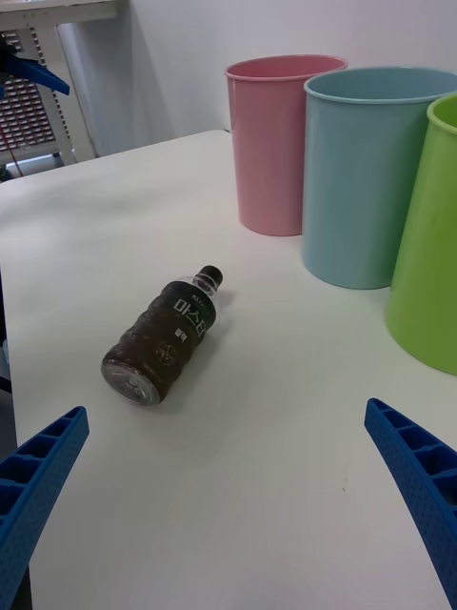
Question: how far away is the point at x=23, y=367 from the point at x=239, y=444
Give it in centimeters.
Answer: 26.8

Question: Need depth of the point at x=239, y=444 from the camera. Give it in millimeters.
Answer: 335

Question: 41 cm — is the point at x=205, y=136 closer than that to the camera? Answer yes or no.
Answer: no

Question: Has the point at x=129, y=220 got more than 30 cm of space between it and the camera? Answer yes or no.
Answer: yes

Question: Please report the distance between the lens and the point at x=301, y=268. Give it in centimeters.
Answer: 52.7

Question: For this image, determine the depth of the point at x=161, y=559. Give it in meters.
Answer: 0.272

